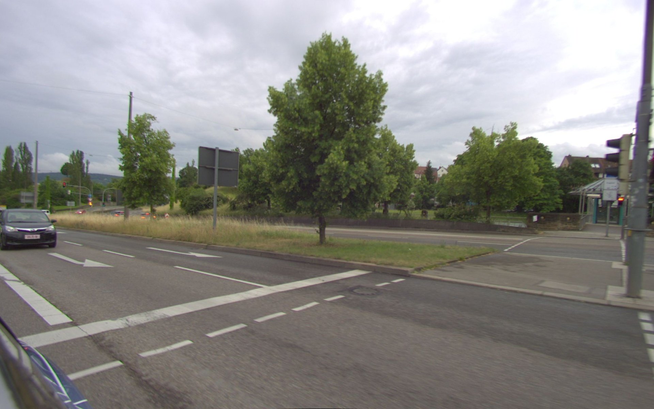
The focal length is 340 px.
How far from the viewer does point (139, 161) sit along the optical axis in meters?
24.8

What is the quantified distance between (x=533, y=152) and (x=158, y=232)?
26894 mm

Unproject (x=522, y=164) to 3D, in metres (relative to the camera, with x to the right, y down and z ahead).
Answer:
(15.47, -2.92, 26.28)

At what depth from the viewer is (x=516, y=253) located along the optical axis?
15145 mm

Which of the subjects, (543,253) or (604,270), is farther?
(543,253)

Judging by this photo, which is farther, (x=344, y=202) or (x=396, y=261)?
(x=344, y=202)

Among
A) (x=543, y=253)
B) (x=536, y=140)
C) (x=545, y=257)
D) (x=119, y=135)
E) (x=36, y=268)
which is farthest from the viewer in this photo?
(x=536, y=140)

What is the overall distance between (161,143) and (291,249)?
16.3m

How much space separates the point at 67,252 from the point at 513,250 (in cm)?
1901

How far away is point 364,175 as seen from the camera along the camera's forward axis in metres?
11.7

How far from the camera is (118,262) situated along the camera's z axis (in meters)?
10.5

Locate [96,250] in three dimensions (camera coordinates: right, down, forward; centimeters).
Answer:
(-947, 191, 1431)

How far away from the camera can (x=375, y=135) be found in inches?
493

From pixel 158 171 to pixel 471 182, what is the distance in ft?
78.6

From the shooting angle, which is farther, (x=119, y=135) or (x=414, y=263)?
(x=119, y=135)

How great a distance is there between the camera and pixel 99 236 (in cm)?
2354

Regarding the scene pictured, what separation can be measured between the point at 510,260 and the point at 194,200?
5628 cm

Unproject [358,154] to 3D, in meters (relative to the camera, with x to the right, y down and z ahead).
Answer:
(1.34, -1.73, 12.41)

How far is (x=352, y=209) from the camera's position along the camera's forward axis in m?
14.0

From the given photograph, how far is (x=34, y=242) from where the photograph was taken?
1417cm

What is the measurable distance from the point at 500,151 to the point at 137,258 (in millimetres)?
26653

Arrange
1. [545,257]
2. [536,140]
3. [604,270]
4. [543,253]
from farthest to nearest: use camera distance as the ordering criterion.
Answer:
1. [536,140]
2. [543,253]
3. [545,257]
4. [604,270]

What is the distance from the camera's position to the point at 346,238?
2326 cm
